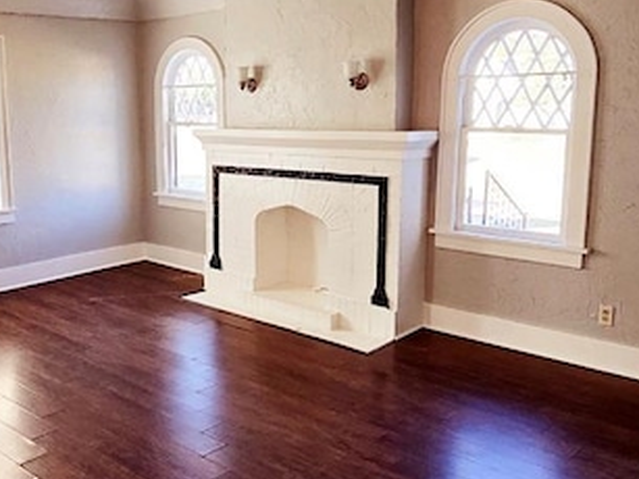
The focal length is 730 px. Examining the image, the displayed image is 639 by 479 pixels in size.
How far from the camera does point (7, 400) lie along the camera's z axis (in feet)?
12.0

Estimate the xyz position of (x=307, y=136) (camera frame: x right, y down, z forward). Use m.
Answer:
(-0.10, -0.69, 4.97)

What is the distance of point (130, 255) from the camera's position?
686 centimetres

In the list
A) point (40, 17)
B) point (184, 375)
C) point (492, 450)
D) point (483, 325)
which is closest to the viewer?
point (492, 450)

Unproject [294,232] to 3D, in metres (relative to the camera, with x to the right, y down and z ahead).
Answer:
(-0.21, -0.05, 5.67)

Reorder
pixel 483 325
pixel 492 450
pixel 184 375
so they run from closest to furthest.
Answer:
pixel 492 450 → pixel 184 375 → pixel 483 325

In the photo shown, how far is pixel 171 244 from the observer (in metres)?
6.76

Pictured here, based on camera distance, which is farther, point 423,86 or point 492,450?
point 423,86

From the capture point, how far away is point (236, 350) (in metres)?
4.55

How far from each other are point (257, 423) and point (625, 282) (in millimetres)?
2224

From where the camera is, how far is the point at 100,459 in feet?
10.2

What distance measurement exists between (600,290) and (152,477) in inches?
109

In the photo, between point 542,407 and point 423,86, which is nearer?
point 542,407

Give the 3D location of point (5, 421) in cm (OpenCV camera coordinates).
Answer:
(-156, 91, 341)

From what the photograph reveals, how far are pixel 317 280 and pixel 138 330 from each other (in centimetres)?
145

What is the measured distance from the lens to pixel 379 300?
15.9 feet

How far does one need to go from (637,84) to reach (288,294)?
8.42 feet

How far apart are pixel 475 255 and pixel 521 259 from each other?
11.8 inches

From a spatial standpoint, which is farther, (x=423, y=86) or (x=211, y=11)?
(x=211, y=11)

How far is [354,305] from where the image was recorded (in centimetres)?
497

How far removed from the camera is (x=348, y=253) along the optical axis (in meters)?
4.97

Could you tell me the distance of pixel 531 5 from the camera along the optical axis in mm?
4407

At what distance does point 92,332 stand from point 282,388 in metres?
1.57
